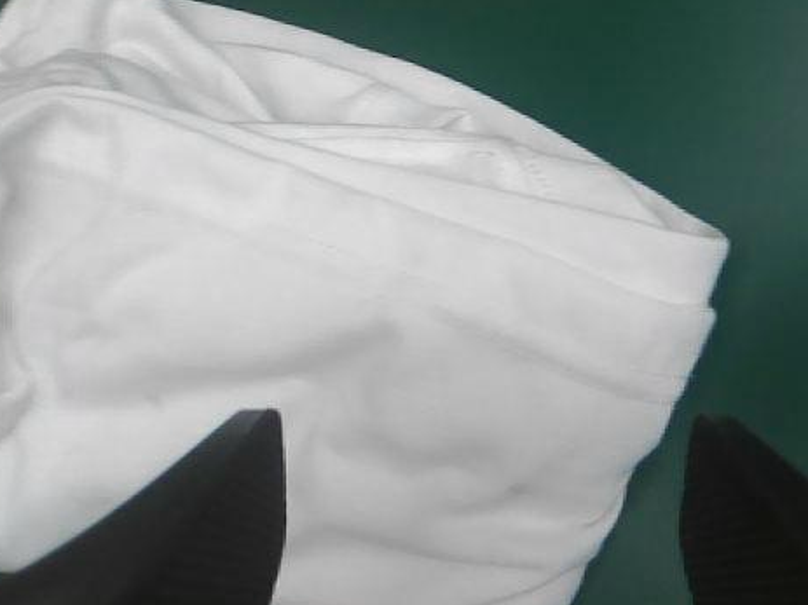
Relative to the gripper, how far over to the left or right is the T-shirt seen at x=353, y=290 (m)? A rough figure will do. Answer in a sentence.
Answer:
Measured left/right from the fingertips, the T-shirt seen at x=353, y=290 sits 0.03 meters left.
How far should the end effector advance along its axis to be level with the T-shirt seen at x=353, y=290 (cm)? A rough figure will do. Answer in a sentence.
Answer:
The T-shirt seen at x=353, y=290 lies ahead of the gripper tips, along the gripper axis, by 9 centimeters.
